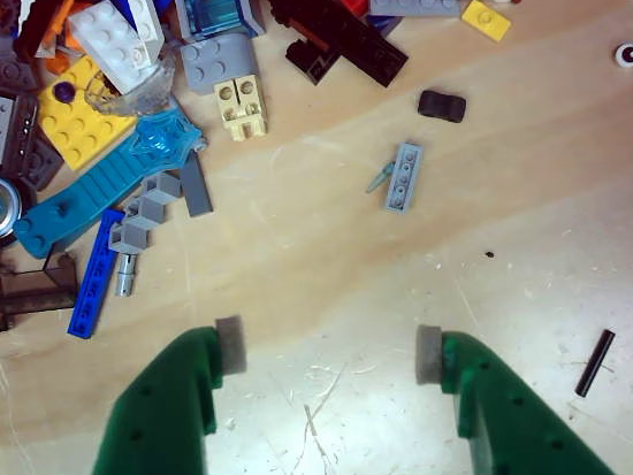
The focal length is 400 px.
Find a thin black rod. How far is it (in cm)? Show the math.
Location: (596, 364)
Edges: (579, 394), (610, 331)
Span in the image = sqrt((610 - 579)^2 + (394 - 331)^2) = 70 px
True span: about 3.1 cm
Distance = focal length * true span / span in the image = 400 * 3.1 / 70 = 17.7 cm
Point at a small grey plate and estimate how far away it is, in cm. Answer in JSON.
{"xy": [403, 177], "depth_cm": 18.4}
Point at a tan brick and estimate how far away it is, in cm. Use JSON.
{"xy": [241, 107], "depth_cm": 18.2}
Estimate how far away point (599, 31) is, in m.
0.178
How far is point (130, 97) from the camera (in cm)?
17.5
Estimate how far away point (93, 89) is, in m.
0.181
